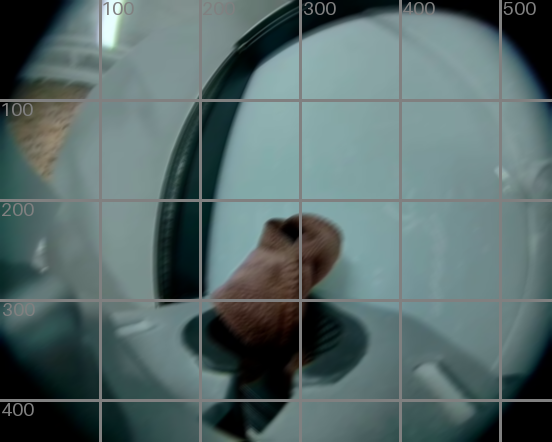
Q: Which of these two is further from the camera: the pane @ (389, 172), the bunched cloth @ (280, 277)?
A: pane
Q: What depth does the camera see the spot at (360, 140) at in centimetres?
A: 9.1
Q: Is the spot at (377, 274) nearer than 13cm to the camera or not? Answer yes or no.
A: yes
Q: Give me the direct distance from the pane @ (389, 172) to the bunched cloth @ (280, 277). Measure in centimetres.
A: 10.4
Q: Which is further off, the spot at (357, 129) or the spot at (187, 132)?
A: spot at (187, 132)
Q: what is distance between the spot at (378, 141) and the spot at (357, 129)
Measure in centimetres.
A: 2.4
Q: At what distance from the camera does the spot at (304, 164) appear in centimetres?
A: 12.6
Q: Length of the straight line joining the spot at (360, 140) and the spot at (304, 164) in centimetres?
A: 5.8
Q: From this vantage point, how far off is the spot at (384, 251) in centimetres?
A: 7.3
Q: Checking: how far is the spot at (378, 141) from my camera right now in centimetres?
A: 8.1
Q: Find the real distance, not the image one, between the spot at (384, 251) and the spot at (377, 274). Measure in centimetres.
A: 1.7
